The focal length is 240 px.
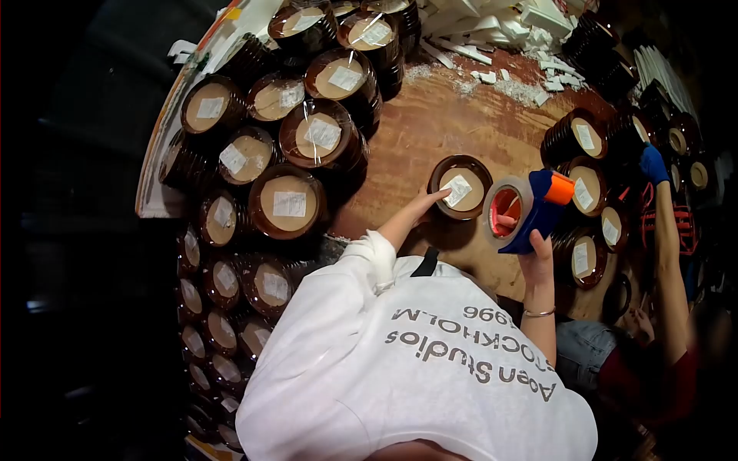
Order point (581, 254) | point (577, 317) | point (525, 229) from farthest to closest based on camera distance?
point (577, 317), point (581, 254), point (525, 229)

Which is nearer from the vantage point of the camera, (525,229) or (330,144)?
(525,229)

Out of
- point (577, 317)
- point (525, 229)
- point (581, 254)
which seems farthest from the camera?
point (577, 317)

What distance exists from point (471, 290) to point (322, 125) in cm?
40.9

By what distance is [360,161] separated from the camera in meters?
0.54

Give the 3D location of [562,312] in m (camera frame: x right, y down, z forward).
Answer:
(0.590, 0.258, 0.566)

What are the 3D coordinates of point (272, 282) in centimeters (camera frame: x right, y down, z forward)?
(-24.1, 11.0, 48.1)

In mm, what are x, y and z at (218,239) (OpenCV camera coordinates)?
(-399, 18, 484)

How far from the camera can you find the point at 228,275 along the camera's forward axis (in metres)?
0.51

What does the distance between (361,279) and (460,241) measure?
1.168 ft

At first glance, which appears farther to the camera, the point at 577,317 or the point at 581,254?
the point at 577,317

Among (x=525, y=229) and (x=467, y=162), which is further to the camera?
(x=467, y=162)

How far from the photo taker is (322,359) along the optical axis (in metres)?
0.18

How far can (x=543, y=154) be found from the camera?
554 mm

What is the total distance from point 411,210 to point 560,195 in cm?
27.5

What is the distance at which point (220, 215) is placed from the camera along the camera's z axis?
19.67 inches

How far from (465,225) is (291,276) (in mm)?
448

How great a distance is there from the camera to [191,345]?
0.52 metres

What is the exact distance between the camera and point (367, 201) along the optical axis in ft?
2.10

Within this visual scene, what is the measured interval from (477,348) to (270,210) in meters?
0.43

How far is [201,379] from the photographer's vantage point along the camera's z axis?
0.50 metres

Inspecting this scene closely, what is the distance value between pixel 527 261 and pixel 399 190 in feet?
1.28

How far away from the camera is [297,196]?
0.46 m
